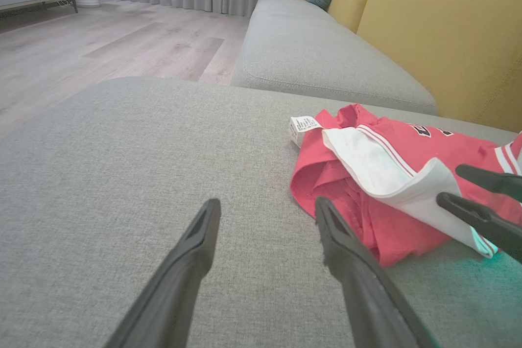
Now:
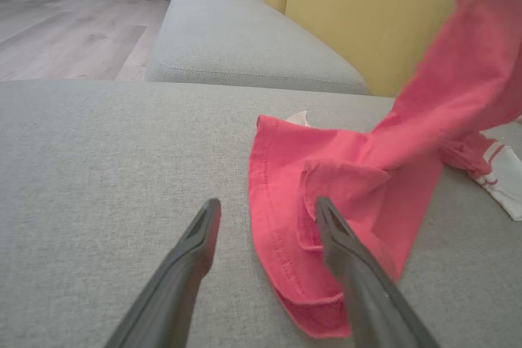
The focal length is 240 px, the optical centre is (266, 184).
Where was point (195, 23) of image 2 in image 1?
[277, 40]
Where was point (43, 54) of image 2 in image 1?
[139, 57]
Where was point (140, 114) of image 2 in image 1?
[245, 112]
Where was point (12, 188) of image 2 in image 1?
[164, 152]
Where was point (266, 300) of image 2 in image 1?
hidden
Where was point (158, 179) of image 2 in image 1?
[265, 161]
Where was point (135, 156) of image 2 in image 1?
[246, 142]
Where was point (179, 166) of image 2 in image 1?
[279, 154]
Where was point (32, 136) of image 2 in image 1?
[170, 119]
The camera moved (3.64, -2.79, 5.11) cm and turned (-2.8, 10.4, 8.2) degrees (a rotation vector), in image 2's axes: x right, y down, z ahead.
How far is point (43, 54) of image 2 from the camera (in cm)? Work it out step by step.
Same point in image 1: (139, 57)
Lens distortion: too large to triangulate
Depth ≈ 122.7 cm
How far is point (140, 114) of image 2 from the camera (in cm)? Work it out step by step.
Same point in image 1: (245, 112)
Lens distortion: small
With the camera's turn undone = (245, 112) rotated by (2.8, -10.4, -8.2) degrees = (188, 103)
Shift in x = 188 − 140 = 48 px
Pixels from centre = 188 − 266 = -78 px
Depth = (focal length × move right − pixels from centre × move ahead) / shift = (240 × 3.64 − (-78) × 5.11) / 48 = (873.6 − (-398.58)) / 48 = 1272.18 / 48 = 26.5 cm
